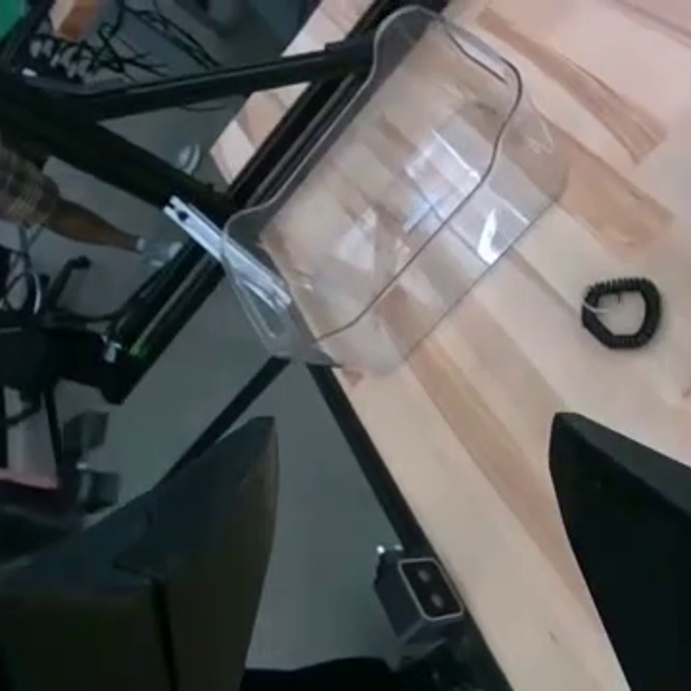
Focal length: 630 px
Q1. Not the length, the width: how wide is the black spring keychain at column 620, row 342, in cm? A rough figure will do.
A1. 5 cm.

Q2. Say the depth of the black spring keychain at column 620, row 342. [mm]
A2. 396 mm.

